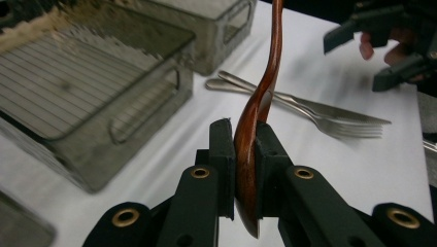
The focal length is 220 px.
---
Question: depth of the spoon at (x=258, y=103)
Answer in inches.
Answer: 3.8

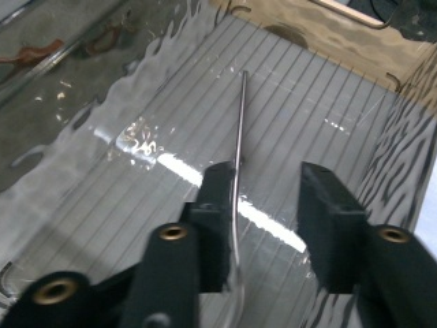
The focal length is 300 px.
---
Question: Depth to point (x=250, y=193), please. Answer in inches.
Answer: 7.1

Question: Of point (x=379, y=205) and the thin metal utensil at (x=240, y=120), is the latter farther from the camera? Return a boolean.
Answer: true

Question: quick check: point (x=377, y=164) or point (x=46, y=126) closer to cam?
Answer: point (x=46, y=126)

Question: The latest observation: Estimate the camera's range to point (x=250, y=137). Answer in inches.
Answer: 7.7

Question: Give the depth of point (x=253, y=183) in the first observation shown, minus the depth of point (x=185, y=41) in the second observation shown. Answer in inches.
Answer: -5.0

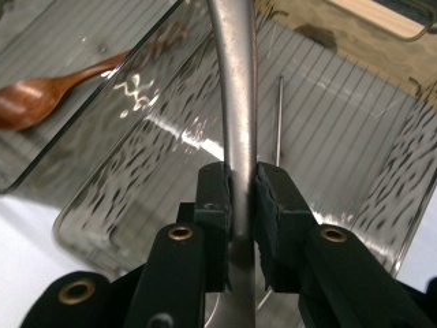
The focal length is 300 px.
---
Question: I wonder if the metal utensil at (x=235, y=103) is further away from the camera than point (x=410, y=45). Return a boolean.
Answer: false

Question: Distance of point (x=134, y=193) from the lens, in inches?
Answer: 8.6

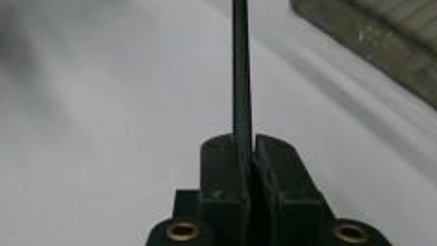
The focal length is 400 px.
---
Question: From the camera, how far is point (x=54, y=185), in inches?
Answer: 8.3

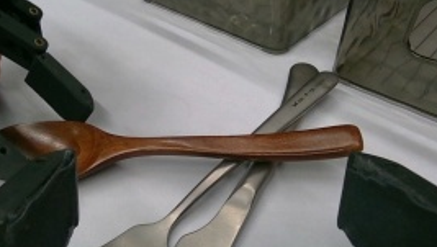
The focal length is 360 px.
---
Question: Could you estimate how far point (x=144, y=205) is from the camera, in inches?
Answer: 6.3

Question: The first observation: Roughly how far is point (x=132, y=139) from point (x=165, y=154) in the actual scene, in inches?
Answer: 1.4

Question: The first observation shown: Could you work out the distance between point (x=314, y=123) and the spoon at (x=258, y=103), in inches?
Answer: 7.4

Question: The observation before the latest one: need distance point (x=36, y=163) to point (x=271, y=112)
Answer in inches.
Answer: 5.2

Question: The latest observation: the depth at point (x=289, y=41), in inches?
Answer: 9.6

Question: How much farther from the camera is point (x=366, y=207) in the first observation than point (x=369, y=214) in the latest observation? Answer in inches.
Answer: 4.6

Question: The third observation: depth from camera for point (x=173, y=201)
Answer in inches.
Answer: 8.8

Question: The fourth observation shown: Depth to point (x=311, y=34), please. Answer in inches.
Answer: 9.5

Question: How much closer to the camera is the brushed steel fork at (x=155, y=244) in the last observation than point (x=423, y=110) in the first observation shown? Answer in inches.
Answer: 40.4

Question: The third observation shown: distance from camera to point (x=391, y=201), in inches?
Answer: 7.5

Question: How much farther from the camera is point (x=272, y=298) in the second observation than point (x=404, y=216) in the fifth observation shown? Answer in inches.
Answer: 3.3

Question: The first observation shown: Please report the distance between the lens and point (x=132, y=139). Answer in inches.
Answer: 7.6

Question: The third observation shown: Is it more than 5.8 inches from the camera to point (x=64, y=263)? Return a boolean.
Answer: true

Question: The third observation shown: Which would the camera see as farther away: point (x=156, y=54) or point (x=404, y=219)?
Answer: point (x=156, y=54)

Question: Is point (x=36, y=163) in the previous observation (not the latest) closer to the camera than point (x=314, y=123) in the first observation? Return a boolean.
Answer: true

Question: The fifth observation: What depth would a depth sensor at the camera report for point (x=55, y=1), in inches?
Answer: 12.8

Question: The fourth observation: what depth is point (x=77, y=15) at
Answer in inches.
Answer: 11.5

